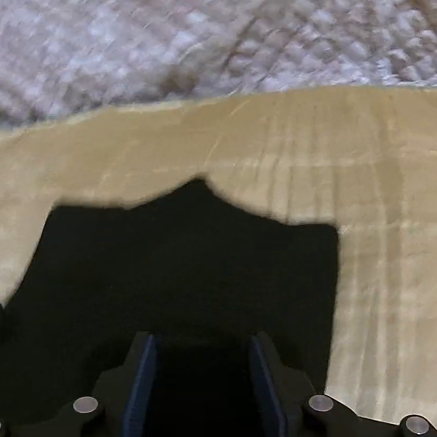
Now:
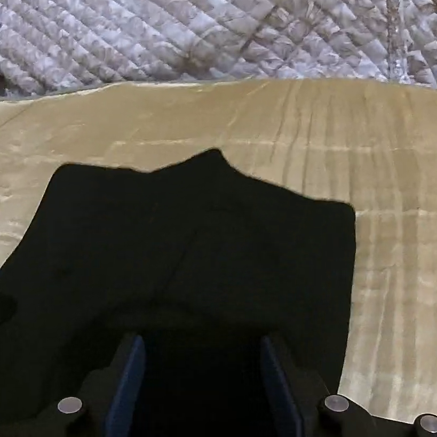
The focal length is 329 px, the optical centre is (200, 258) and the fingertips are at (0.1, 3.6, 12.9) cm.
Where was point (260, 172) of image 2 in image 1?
[245, 194]
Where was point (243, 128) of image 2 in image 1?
[227, 150]
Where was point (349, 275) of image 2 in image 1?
[332, 296]
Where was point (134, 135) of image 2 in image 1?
[123, 163]
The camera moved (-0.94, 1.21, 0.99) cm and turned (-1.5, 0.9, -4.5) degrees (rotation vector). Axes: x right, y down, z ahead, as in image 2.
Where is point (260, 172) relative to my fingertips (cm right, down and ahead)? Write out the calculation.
Match in image 1: (245, 194)
Lens distortion: too large to triangulate
Estimated depth ≈ 23.4 cm
Right of the camera ≈ 4.4 cm
Down from the camera ≈ -6.4 cm
Offset = (right, down, depth) - fingertips = (4.4, -6.4, 23.4) - (0.1, 3.6, 12.9) = (4.3, -10.0, 10.5) cm
Between the fingers? no
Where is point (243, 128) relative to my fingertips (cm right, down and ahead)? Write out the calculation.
Match in image 1: (227, 150)
Lens distortion: too large to triangulate
Estimated depth ≈ 28.2 cm
Right of the camera ≈ 3.9 cm
Down from the camera ≈ -11.8 cm
Offset = (right, down, depth) - fingertips = (3.9, -11.8, 28.2) - (0.1, 3.6, 12.9) = (3.8, -15.4, 15.3) cm
Between the fingers? no
